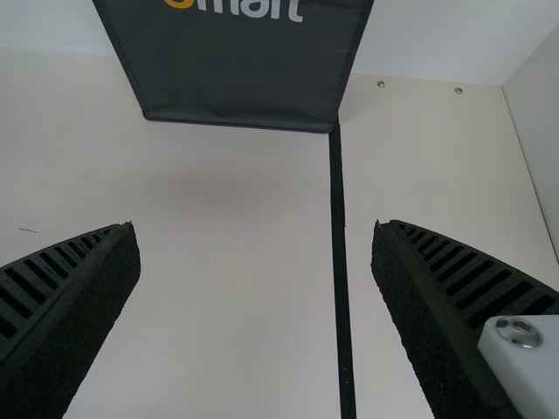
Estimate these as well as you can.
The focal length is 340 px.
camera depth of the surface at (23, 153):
48.7cm
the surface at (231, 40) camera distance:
40.0cm
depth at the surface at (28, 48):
57.0cm
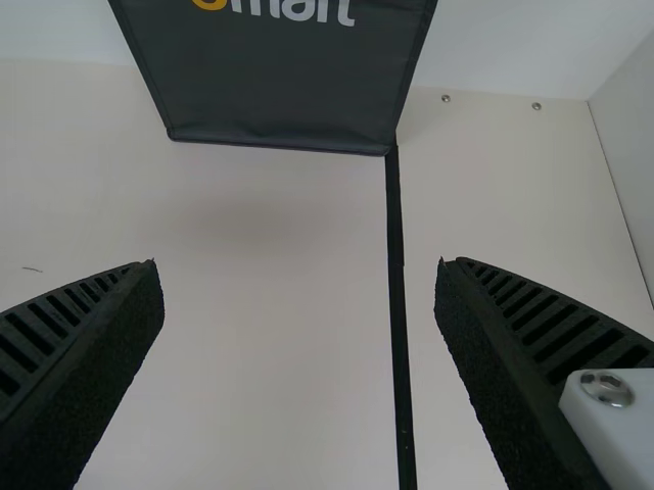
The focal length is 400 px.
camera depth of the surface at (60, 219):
46.8cm
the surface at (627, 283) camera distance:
49.4cm
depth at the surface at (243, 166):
51.8cm
